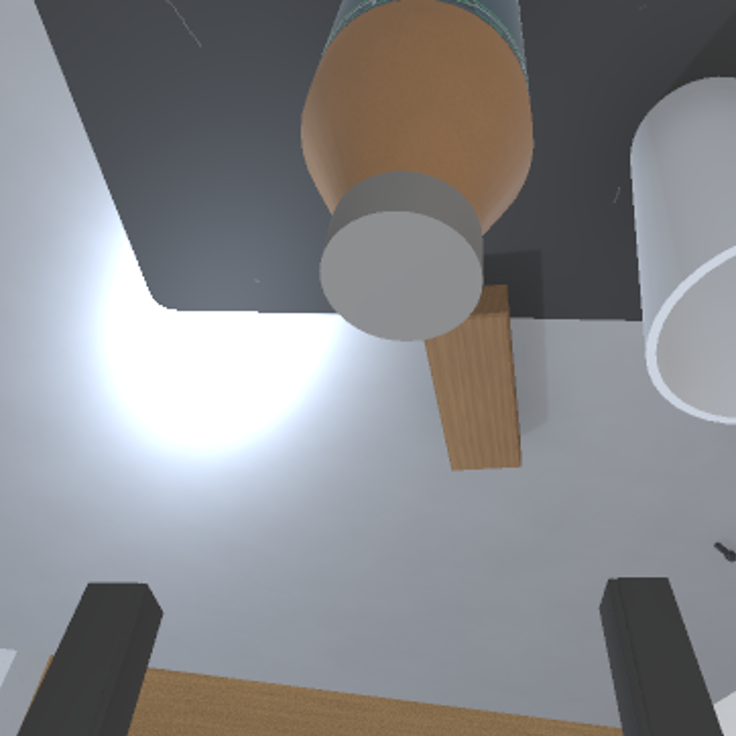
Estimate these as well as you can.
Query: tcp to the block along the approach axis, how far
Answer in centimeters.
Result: 19.0 centimetres
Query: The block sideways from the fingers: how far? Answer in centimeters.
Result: right: 3.3 centimetres
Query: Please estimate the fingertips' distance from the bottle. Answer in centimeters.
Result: 8.4 centimetres
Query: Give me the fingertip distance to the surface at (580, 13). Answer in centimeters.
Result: 21.5 centimetres
